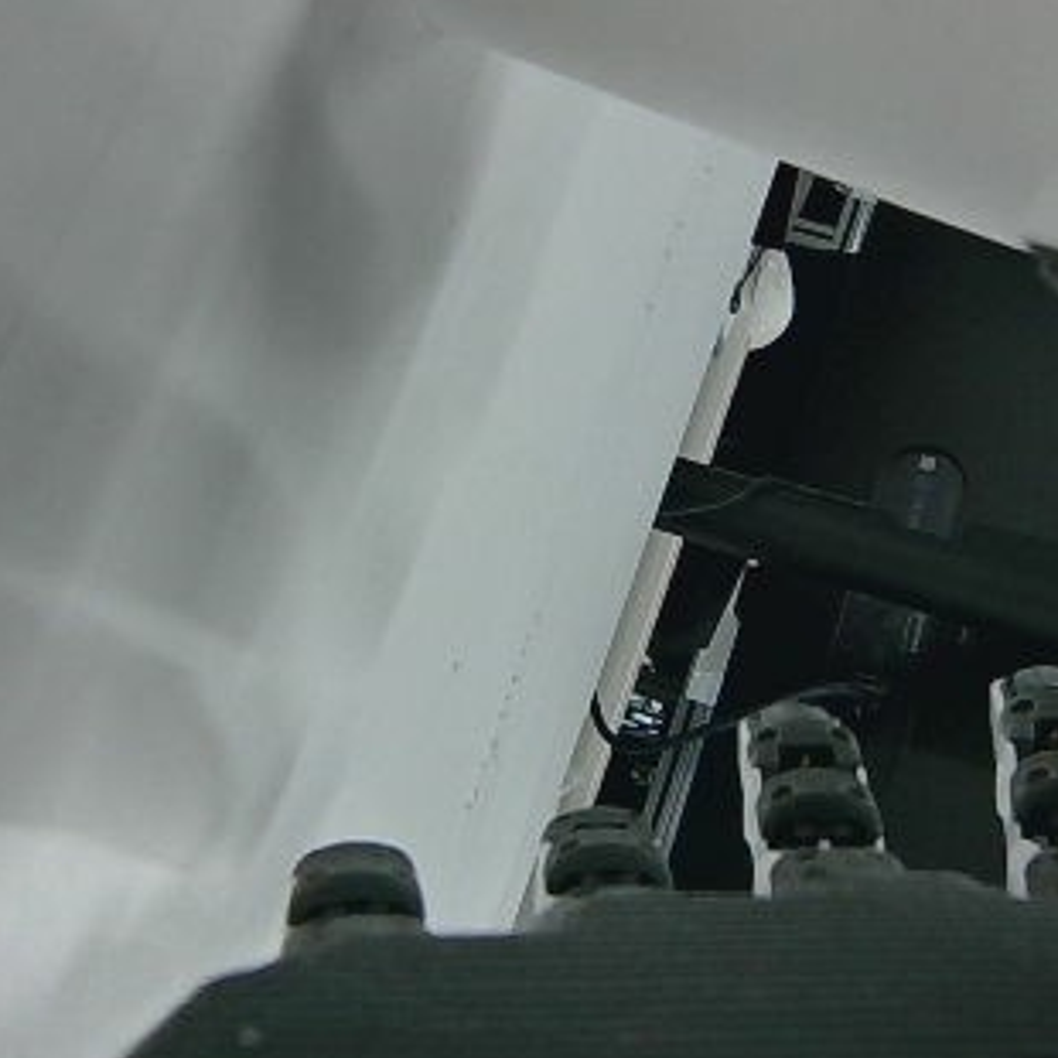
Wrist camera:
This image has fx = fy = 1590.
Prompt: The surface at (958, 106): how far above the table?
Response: 7.9 centimetres.

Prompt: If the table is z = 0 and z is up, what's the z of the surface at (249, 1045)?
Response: 6.2 centimetres.

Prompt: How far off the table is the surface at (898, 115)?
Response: 7.2 centimetres.

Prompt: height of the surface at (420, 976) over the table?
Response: 6.9 centimetres.

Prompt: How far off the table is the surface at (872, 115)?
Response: 6.9 centimetres.

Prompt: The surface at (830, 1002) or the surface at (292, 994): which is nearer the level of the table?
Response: The surface at (292, 994).

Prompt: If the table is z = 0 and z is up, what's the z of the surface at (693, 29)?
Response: 4.3 centimetres.

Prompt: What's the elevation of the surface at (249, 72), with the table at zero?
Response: 0.0 centimetres.

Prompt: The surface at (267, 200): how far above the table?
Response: 0.0 centimetres.

